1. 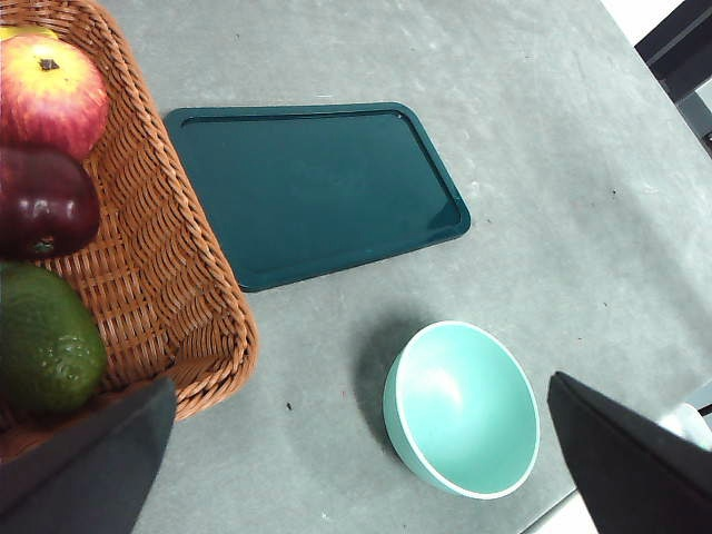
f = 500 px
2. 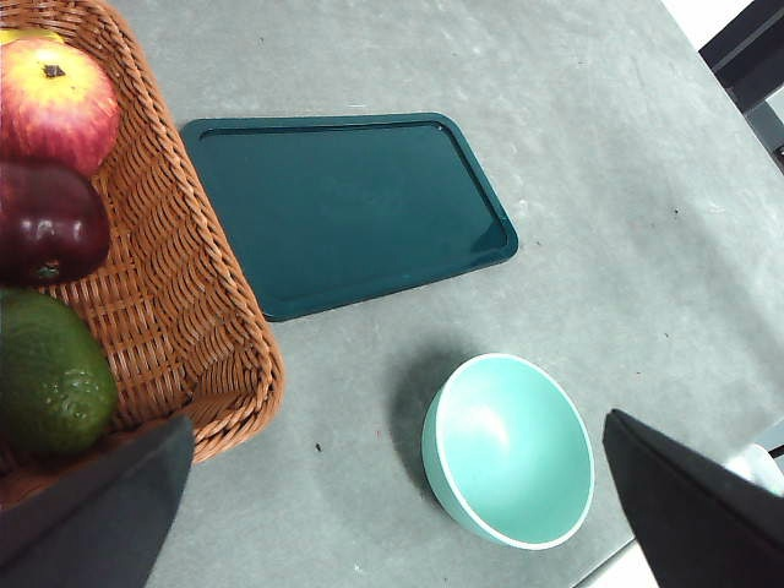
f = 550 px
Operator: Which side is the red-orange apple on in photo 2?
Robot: Left.
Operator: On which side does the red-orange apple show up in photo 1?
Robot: Left.
